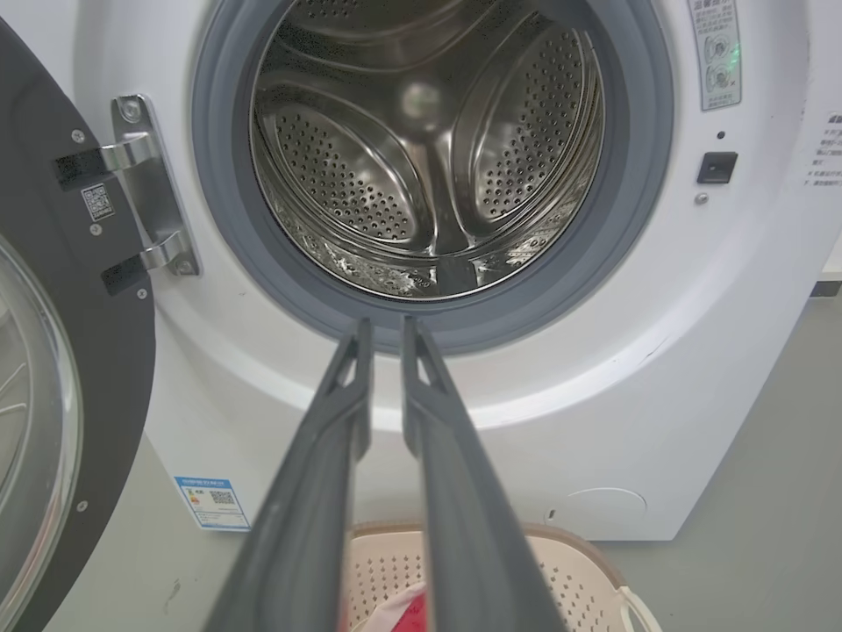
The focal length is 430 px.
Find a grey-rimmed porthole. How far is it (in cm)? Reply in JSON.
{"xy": [431, 183], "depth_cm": 71.7}
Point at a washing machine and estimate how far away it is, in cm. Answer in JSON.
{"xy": [170, 183], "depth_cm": 33.1}
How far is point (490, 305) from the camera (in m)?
0.412
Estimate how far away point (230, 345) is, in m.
0.414
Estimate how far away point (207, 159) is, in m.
0.322
